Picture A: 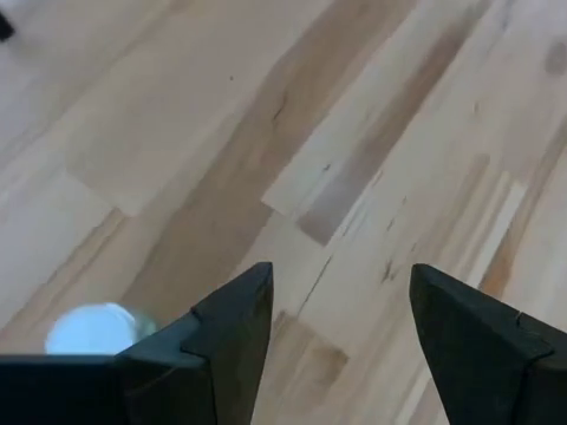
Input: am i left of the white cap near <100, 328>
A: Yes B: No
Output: B
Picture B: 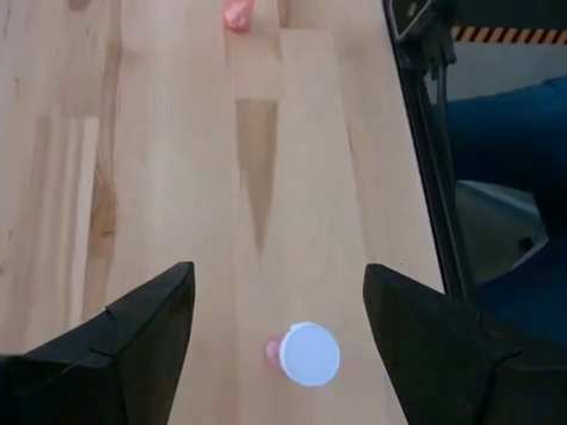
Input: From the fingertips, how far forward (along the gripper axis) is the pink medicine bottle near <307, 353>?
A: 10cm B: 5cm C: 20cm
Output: B
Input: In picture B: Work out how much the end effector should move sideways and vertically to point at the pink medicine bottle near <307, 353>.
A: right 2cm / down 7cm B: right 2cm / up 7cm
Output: A
